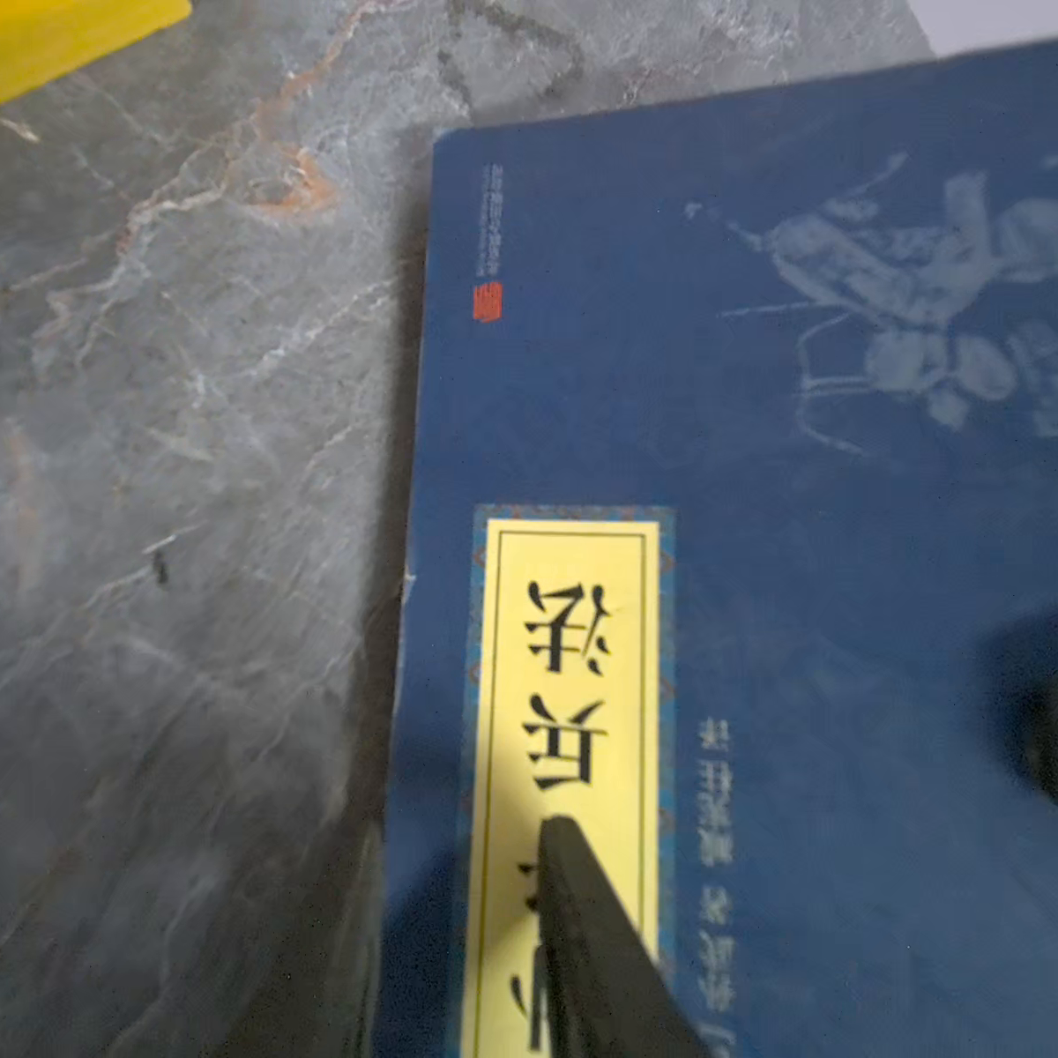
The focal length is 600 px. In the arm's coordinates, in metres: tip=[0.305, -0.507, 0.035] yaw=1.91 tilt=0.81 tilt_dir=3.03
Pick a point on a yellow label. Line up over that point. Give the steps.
Yellow label: pixel (564, 659)
Spot straight below the gripper: (446, 864)
Offset right in the image ≈ 0.016 m
Offset up in the image ≈ 0.029 m
Image right, in the arm's axes = (cos(yaw), sin(yaw)) = (cos(1.91), sin(1.91)) = (-0.333, 0.943)
Image up, in the arm's axes = (-sin(yaw), cos(yaw)) = (-0.943, -0.333)
Move = offset right · image right + offset up · image up = 0.016 · (-0.333, 0.943) + 0.029 · (-0.943, -0.333) = (-0.033, 0.005) m
Target = tip + move = (0.305, -0.507) + (-0.033, 0.005) = (0.272, -0.502) m
Length of the move = √((-0.033)² + 0.005²) = 0.033 m
Lined up before moving (within 0.02 m)? 0.033 ≥ 0.02, so no
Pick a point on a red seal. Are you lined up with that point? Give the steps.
Red seal: pixel (489, 303)
Spot straight below the gripper: (446, 864)
Offset right in the image ≈ 0.009 m
Offset up in the image ≈ 0.094 m
Image right, in the arm's axes = (cos(yaw), sin(yaw)) = (cos(1.91), sin(1.91)) = (-0.333, 0.943)
Image up, in the arm's axes = (-sin(yaw), cos(yaw)) = (-0.943, -0.333)
Move = offset right · image right + offset up · image up = 0.009 · (-0.333, 0.943) + 0.094 · (-0.943, -0.333) = (-0.092, -0.023) m
Target = tip + move = (0.305, -0.507) + (-0.092, -0.023) = (0.213, -0.530) m
Length of the move = √((-0.092)² + (-0.023)²) = 0.095 m
Lined up (within 0.02 m)? 0.095 ≥ 0.02, so no
